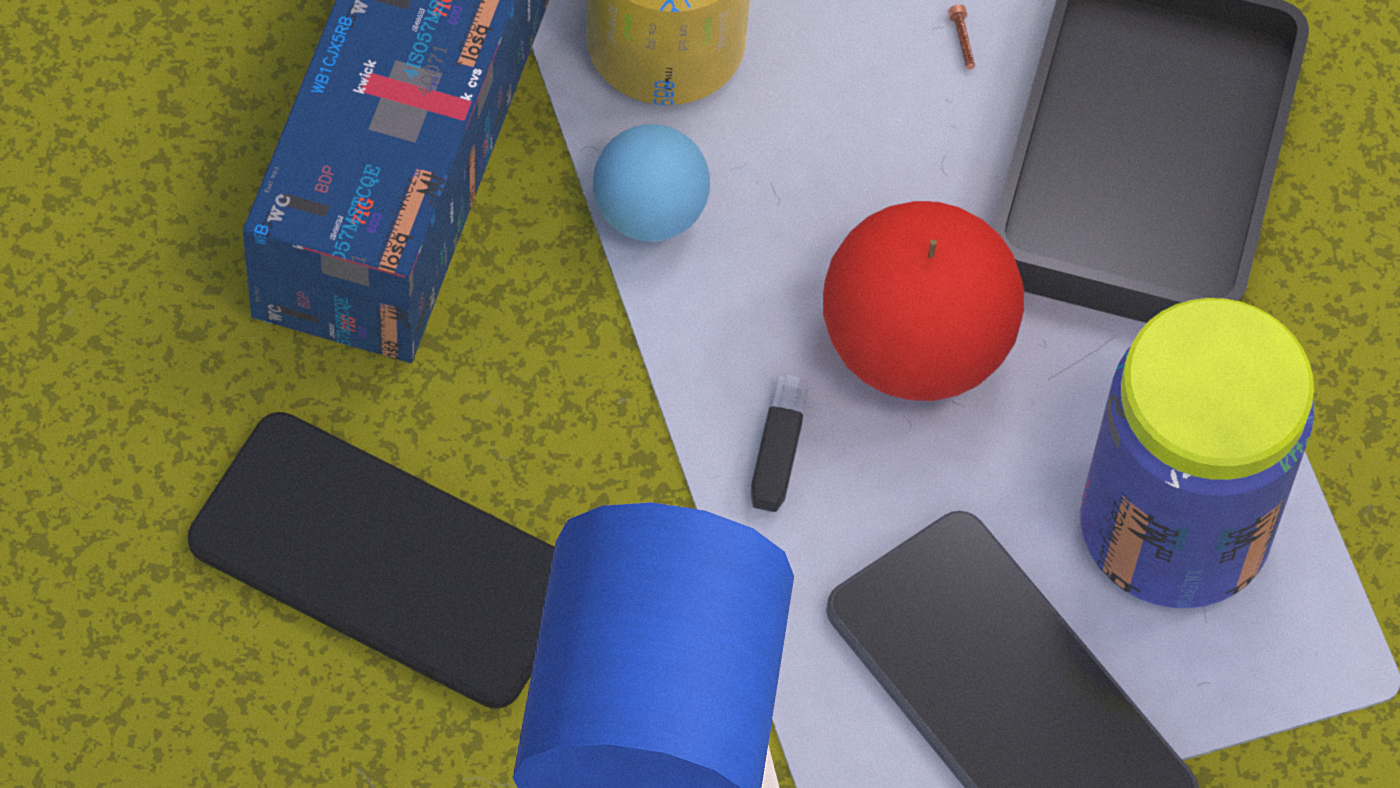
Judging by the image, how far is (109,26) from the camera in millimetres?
1841

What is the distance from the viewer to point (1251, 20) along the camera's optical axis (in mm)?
1850

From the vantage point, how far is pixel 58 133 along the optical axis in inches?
71.53

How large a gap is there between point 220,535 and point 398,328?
0.10 metres

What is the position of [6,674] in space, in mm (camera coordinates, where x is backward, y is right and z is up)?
(-1707, -260, -105)

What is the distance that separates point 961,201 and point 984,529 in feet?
0.49

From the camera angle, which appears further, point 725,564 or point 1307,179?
point 1307,179

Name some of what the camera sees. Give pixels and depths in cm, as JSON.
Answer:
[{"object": "tray", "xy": [1150, 150], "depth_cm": 182.7}, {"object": "phone", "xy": [379, 557], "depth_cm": 172.7}]

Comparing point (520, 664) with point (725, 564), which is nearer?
point (725, 564)

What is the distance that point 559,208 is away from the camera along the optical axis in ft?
5.94

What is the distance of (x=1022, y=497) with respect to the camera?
5.762 ft

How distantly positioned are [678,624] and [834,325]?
77.7 cm

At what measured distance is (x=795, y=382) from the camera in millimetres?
1763

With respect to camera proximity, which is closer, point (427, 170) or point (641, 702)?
point (641, 702)

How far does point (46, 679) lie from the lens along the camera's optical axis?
5.600 feet

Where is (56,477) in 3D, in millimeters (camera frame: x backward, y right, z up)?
(-1746, -247, -32)

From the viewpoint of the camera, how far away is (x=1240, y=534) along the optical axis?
5.511 ft
